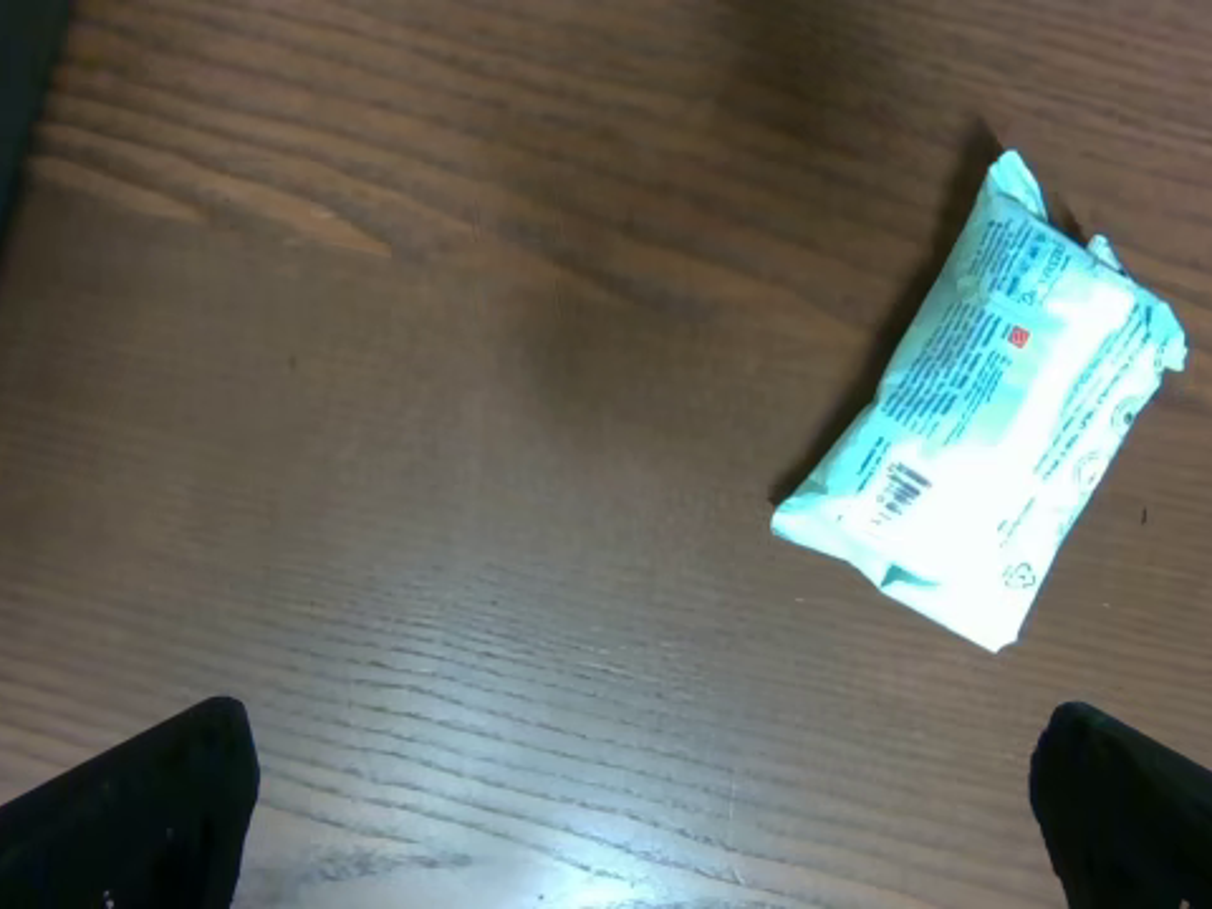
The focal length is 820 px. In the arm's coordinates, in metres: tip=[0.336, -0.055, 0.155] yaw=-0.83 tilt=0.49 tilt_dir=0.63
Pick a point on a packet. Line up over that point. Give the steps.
Packet: pixel (945, 493)
Going straight down, the gripper lands at: (604, 579)
Offset right in the image ≈ 0.099 m
Offset up in the image ≈ 0.028 m
Image right, in the arm's axes = (cos(yaw), sin(yaw)) = (cos(-0.83), sin(-0.83)) = (0.675, -0.738)
Image up, in the arm's axes = (-sin(yaw), cos(yaw)) = (0.738, 0.675)
Move = offset right × image right + offset up × image up = 0.099 × (0.675, -0.738) + 0.028 × (0.738, 0.675) = (0.087, -0.054) m
New position = tip + move = (0.336, -0.055) + (0.087, -0.054) = (0.423, -0.109) m
Length of the move = √(0.087² + (-0.054)²) = 0.102 m
Lined up before the move (within 0.02 m)? 0.102 ≥ 0.02, so no
